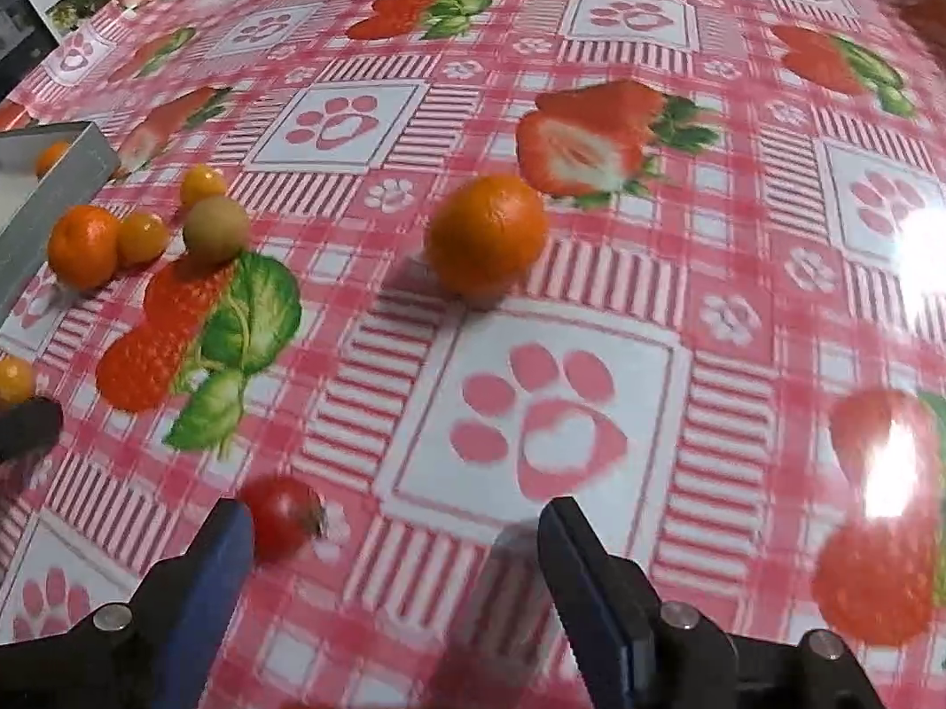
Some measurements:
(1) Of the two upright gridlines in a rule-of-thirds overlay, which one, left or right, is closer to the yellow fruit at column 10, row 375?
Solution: left
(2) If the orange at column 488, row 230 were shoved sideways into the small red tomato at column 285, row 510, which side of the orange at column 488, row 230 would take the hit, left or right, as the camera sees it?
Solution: left
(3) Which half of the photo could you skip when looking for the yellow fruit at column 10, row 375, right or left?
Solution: right
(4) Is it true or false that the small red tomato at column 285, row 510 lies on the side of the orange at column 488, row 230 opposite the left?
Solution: false
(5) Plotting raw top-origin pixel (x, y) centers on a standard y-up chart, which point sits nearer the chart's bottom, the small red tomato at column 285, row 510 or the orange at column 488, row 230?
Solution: the orange
